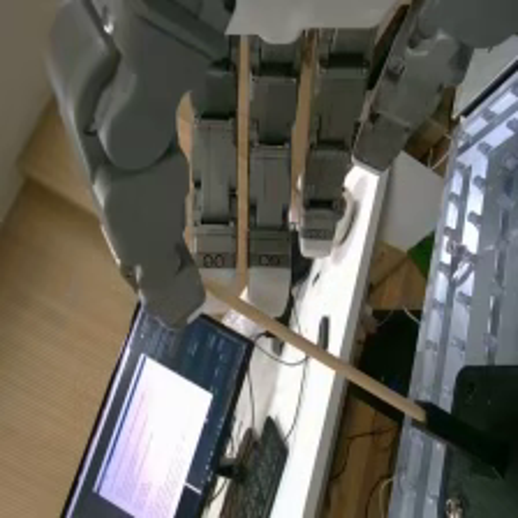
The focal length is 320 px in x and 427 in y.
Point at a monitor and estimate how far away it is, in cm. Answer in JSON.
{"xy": [158, 440], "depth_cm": 80.6}
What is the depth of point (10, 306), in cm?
232.4
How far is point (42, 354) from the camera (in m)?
2.299
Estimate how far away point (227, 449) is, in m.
1.042
